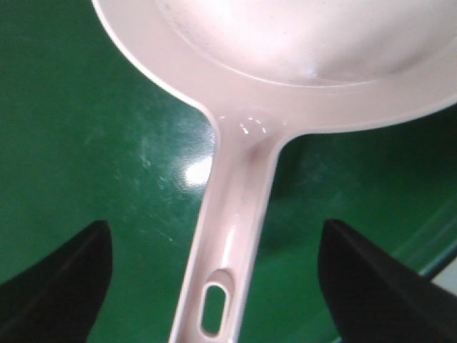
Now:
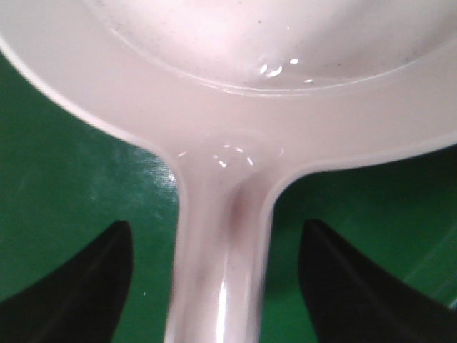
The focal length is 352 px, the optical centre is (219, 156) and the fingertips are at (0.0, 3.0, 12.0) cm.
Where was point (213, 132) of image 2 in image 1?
[242, 104]
